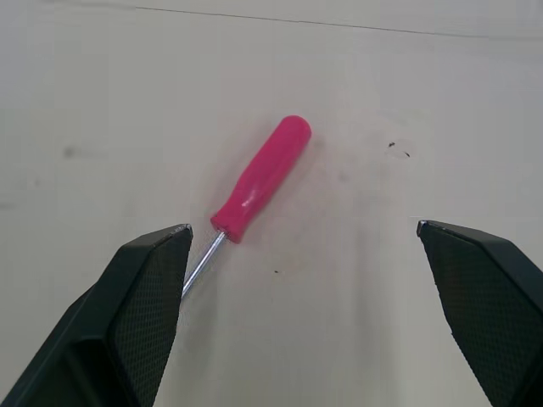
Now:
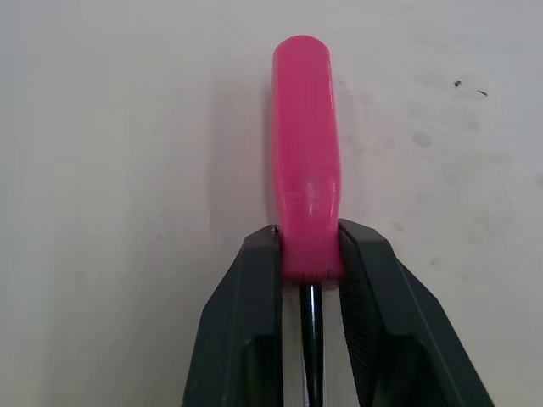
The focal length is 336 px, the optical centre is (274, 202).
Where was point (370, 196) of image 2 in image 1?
[293, 209]
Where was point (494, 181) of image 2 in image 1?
[382, 216]
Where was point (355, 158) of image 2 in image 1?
[294, 184]
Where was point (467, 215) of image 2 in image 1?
[351, 233]
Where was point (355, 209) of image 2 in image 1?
[280, 215]
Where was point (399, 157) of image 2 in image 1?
[323, 188]
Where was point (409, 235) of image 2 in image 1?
[307, 237]
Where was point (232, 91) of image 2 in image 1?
[232, 128]
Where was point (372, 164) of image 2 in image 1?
[303, 189]
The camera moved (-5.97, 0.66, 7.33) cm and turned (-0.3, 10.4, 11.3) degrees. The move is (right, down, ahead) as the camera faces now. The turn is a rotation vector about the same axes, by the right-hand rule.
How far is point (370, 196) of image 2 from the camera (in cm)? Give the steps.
In image 1: (293, 209)
Lens distortion: small
Without the rotation = (293, 209) rotated by (0.3, -10.4, -11.3) degrees = (233, 209)
Parallax in x = 233 − 370 = -137 px
Pixels from centre = 233 − 274 = -41 px
Depth = (focal length × move right − pixels from centre × move ahead) / parallax = (336 × (-5.97) − (-41) × 7.33) / (-137) = (-2005.92 − (-300.53)) / (-137) = -1705.39 / (-137) = 12.4 cm
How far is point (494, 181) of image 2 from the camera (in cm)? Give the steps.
In image 1: (382, 216)
Lens distortion: small
Without the rotation = (382, 216) rotated by (0.3, -10.4, -11.3) degrees = (319, 199)
Parallax in x = 319 − 494 = -175 px
Pixels from centre = 319 − 274 = 45 px
Depth = (focal length × move right − pixels from centre × move ahead) / parallax = (336 × (-5.97) − 45 × 7.33) / (-175) = (-2005.92 − 329.85) / (-175) = -2335.77 / (-175) = 13.3 cm
